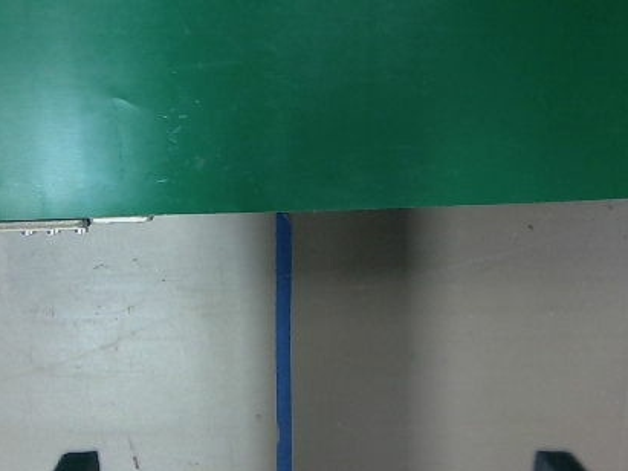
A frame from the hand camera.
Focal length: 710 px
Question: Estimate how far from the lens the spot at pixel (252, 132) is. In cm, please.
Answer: About 37.1 centimetres.

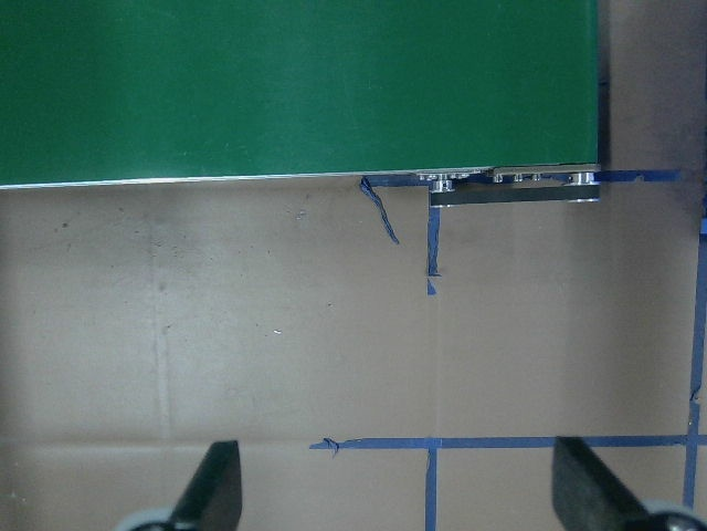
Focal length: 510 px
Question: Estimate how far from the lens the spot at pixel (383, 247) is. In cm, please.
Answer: About 45.9 centimetres.

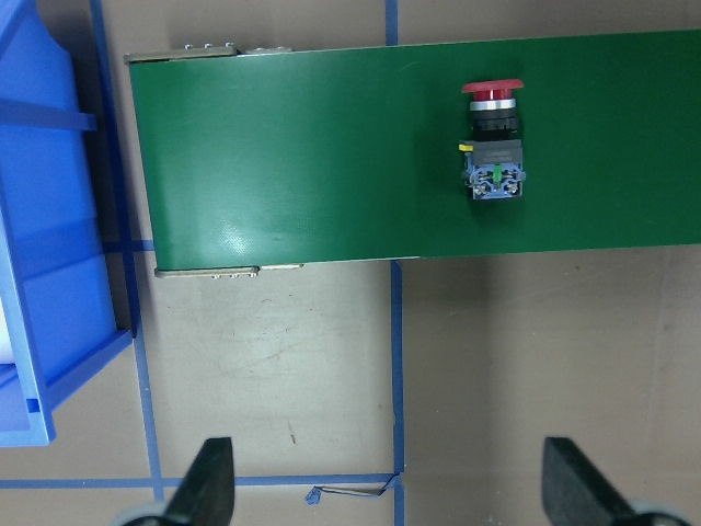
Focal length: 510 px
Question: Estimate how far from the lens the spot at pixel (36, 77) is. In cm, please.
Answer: About 36.1 centimetres.

